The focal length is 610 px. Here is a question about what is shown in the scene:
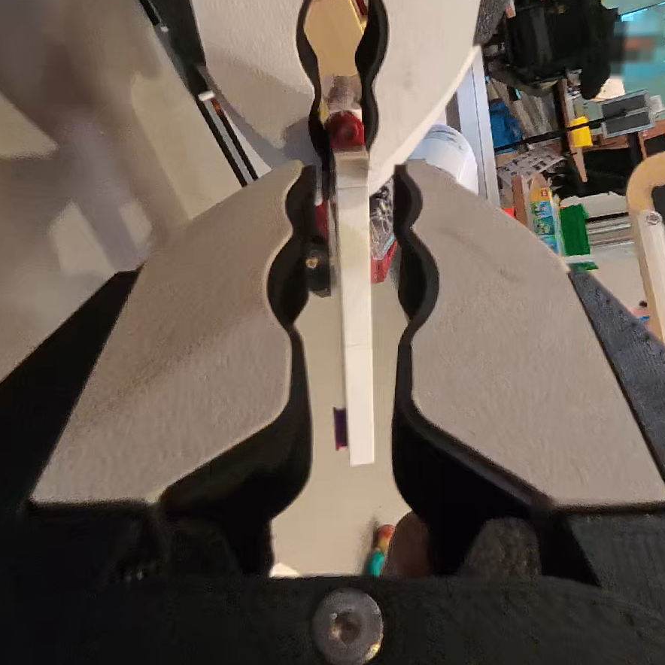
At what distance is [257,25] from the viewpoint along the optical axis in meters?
0.120

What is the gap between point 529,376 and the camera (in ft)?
0.258

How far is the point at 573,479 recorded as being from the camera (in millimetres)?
69

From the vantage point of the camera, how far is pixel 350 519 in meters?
0.311

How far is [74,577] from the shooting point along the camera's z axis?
0.064m

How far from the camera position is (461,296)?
0.090 meters

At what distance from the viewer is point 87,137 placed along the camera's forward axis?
7.23 inches

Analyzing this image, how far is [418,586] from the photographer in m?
0.058
